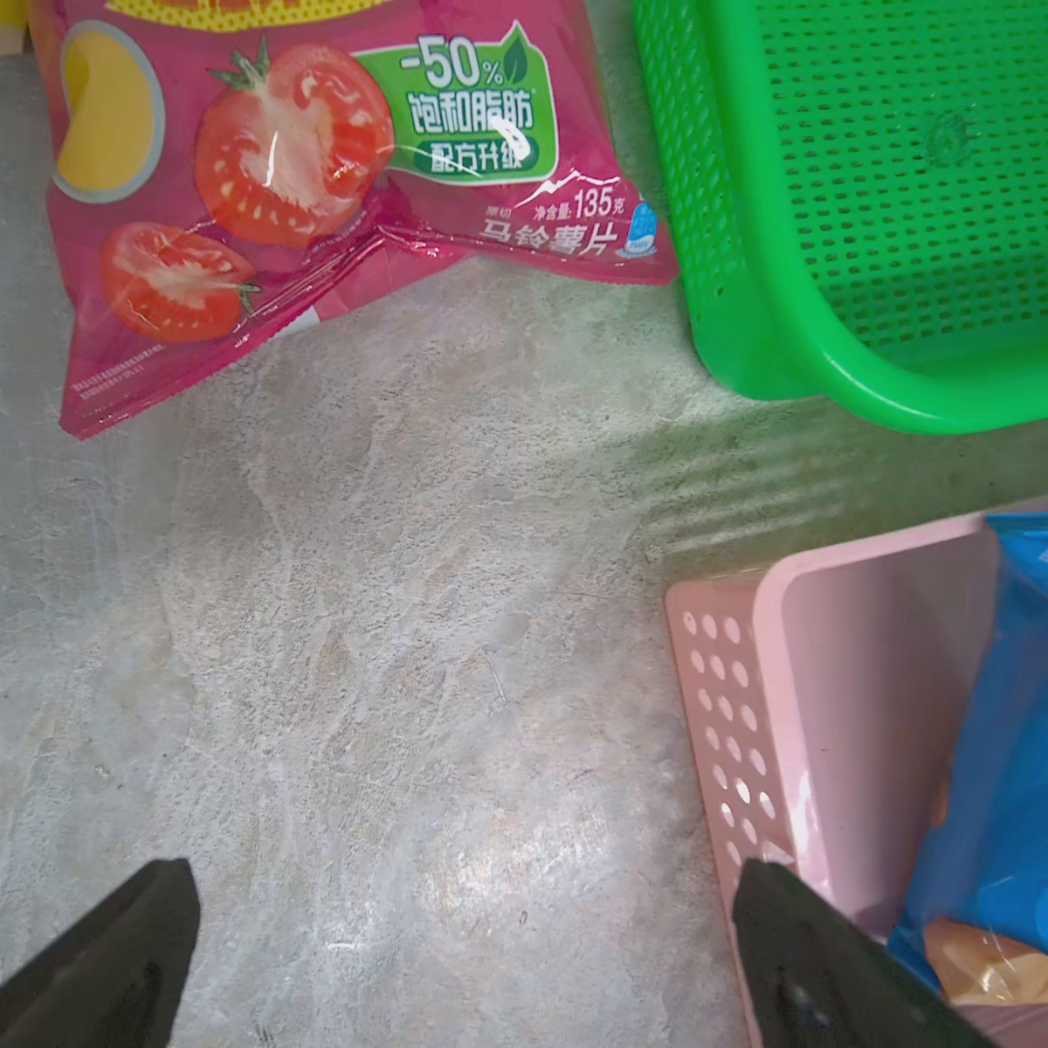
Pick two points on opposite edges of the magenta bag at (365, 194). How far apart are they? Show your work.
True size ~ 16.4 cm
Endpoints: (51, 219), (623, 175)
Size in pixels = sqrt((623 - 51)**2 + (219 - 175)**2) = 574 px
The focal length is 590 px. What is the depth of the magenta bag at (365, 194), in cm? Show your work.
Depth = focal length * true size / size in pixels = 590 * 16.4 / 574 = 16.9 cm
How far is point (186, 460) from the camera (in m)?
0.229
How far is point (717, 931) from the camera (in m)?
0.256
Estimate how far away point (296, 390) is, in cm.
23.7
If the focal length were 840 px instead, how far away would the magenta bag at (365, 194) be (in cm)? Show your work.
Depth = focal length * true size / size in pixels = 840 * 16.4 / 574 = 24.0 cm
